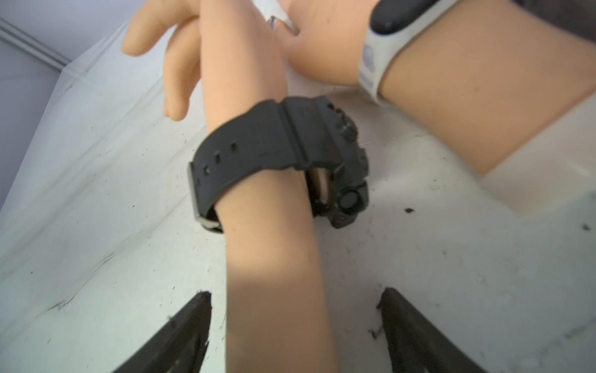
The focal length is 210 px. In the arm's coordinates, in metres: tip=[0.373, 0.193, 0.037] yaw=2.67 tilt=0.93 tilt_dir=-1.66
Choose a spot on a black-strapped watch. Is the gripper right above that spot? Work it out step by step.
Black-strapped watch: pixel (301, 134)
Going straight down, the gripper lands at: (295, 301)
Gap right in the picture ~ 0.021 m
Gap up in the picture ~ 0.054 m
Picture right, in the arm's axes = (cos(yaw), sin(yaw)) = (cos(2.67), sin(2.67)) = (-0.891, 0.454)
Picture up, in the arm's axes = (-sin(yaw), cos(yaw)) = (-0.454, -0.891)
Move = gap right * picture right + gap up * picture up = 0.021 * (-0.891, 0.454) + 0.054 * (-0.454, -0.891) = (-0.043, -0.039) m
New position = tip + move = (0.373, 0.193) + (-0.043, -0.039) = (0.330, 0.154) m
Distance to move = sqrt((-0.043)**2 + (-0.039)**2) = 0.058 m
Lined up (within 0.02 m)? 0.058 >= 0.02, so no
